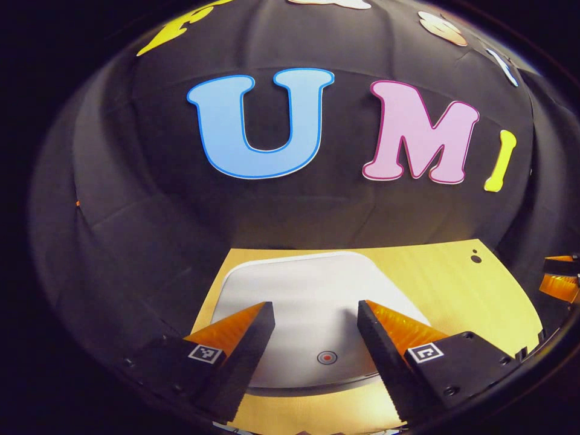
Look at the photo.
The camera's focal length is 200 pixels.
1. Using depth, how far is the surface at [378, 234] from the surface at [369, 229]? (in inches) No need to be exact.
2 inches.
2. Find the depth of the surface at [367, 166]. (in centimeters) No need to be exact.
46 centimeters.
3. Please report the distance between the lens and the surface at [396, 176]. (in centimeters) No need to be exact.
46 centimeters.
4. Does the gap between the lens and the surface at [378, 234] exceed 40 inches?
No.
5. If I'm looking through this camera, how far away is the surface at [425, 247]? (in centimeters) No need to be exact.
65 centimeters.
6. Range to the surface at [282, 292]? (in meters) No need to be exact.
0.21 meters.
